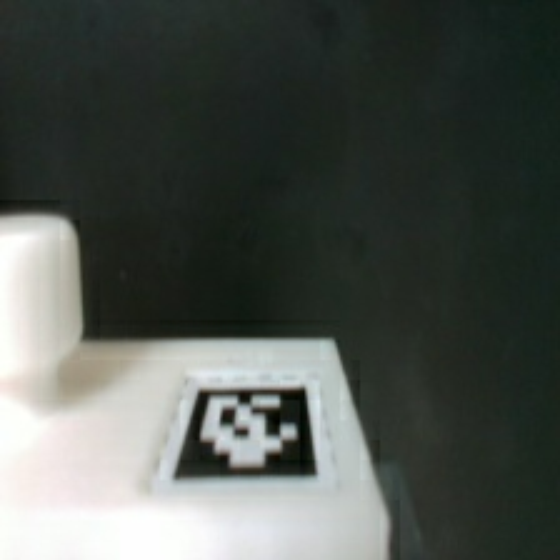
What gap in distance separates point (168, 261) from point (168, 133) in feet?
0.076

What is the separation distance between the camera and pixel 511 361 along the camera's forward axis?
0.139 metres

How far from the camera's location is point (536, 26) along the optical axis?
0.119 m

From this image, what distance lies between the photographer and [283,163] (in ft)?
0.408

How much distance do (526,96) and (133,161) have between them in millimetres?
122

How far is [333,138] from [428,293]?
44mm

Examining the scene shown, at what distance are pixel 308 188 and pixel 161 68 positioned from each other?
49mm

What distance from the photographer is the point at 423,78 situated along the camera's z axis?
0.397 ft

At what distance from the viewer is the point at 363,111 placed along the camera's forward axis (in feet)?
0.401

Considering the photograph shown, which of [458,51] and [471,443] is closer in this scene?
[458,51]

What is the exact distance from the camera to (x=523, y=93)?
12.2 centimetres

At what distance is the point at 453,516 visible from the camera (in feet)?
0.489

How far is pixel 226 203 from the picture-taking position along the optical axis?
0.413ft

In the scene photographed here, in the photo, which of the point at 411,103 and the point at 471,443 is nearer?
the point at 411,103

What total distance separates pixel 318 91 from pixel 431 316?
0.058m

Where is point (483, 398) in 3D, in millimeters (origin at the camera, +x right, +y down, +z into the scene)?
(71, 25, 141)

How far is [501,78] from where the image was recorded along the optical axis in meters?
0.122

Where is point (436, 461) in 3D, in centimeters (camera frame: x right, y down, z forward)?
(5.6, 3.8, 14.5)

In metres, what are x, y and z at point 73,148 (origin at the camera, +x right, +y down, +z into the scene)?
(-0.064, -0.022, 0.122)

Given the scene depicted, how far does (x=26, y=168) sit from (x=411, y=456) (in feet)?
0.457
